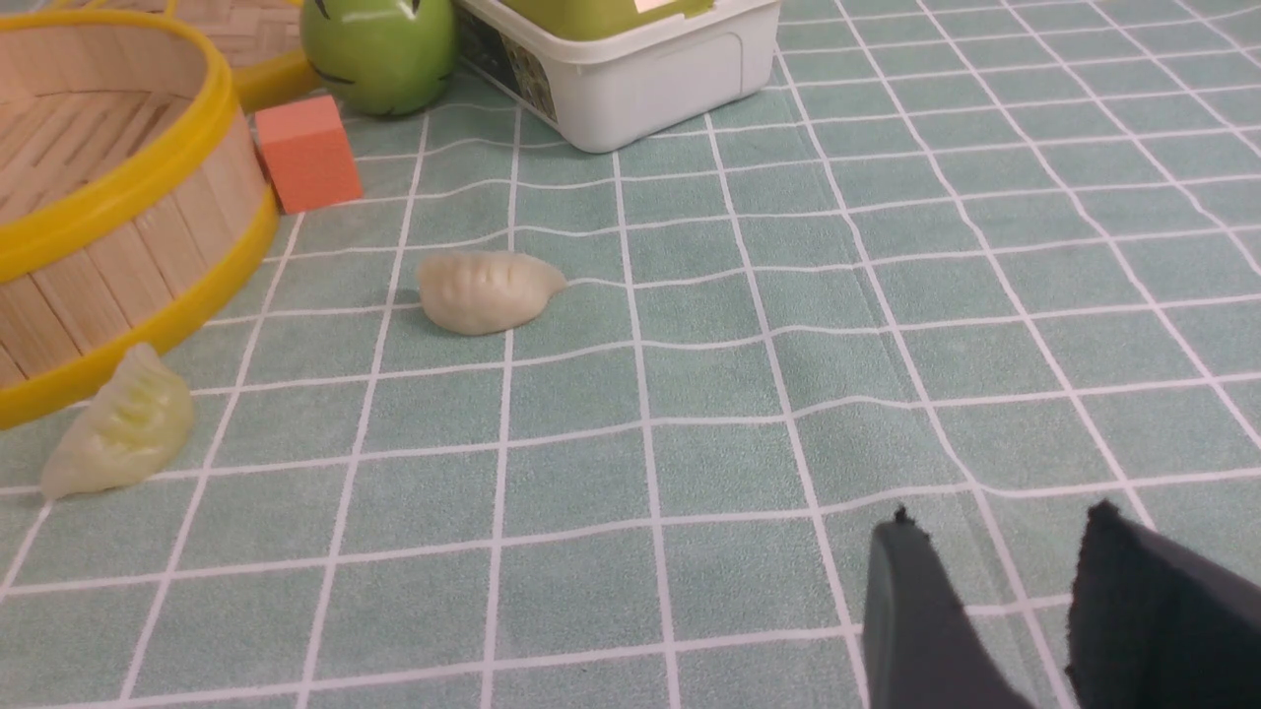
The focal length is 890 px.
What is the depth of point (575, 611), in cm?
24.8
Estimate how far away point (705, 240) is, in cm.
37.5
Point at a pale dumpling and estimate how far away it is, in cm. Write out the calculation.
Position in the image: (488, 289)
Edge pixels: (420, 293), (556, 293)
Size in pixels = 556 − 420 = 136 px
Actual size ≈ 5.1 cm
Distance from the camera = focal length × actual size ÷ size in pixels = 890 × 5.1 ÷ 136 = 33.4 cm
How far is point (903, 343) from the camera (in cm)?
32.3
